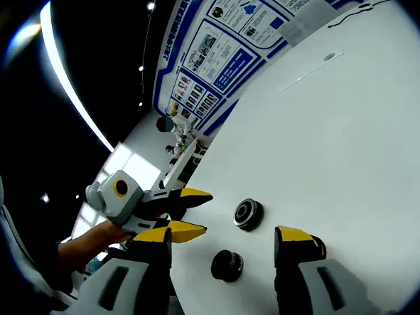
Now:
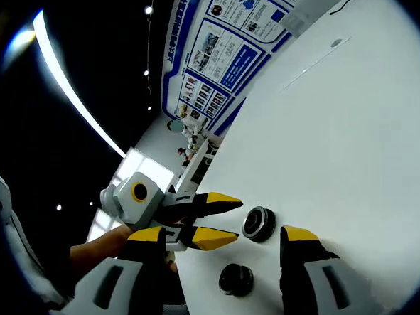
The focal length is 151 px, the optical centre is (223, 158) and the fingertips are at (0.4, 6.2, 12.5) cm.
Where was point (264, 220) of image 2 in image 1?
[253, 210]
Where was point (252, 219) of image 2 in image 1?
[242, 209]
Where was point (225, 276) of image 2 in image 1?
[217, 261]
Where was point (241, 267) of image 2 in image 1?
[232, 254]
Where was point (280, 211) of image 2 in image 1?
[268, 204]
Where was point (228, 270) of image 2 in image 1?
[220, 256]
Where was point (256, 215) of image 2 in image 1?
[246, 206]
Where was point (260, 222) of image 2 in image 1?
[249, 213]
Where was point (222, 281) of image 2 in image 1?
[214, 266]
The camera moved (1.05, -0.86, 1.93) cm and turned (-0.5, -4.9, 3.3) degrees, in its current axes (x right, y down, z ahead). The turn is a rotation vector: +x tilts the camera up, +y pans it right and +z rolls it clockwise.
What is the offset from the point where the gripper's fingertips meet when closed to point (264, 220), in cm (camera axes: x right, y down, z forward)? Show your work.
In image 1: (253, 210)
Lens distortion: too large to triangulate
Depth by eye ~ 15.0 cm
Right of the camera ~ 4.5 cm
Down from the camera ~ 6.7 cm
From the fingertips = (right, down, depth) - fingertips = (4.5, 6.7, 15.0) - (0.4, 6.2, 12.5) = (4.1, 0.5, 2.5) cm
Between the fingers? no
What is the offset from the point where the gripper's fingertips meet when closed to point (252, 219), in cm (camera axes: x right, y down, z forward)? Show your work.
In image 1: (242, 209)
Lens distortion: too large to triangulate
Depth by eye ~ 16.5 cm
Right of the camera ~ 3.5 cm
Down from the camera ~ 7.2 cm
From the fingertips = (right, down, depth) - fingertips = (3.5, 7.2, 16.5) - (0.4, 6.2, 12.5) = (3.1, 1.0, 4.0) cm
Between the fingers? no
